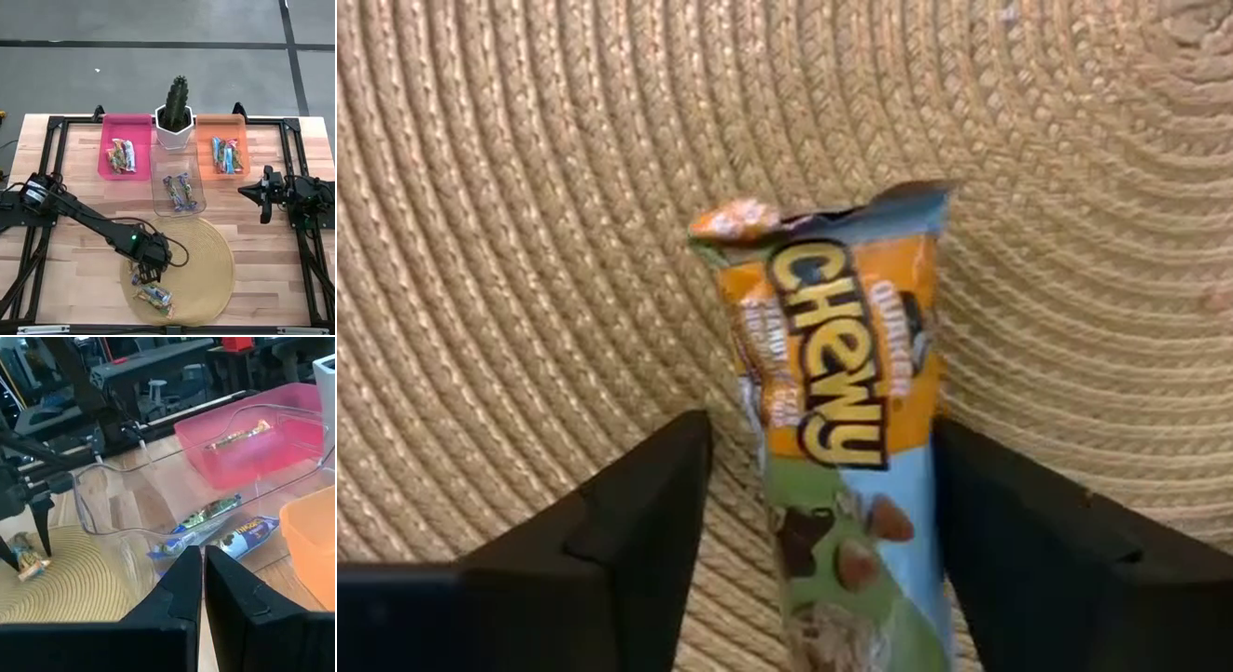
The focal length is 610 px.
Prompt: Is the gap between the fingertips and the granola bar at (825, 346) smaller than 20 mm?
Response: no

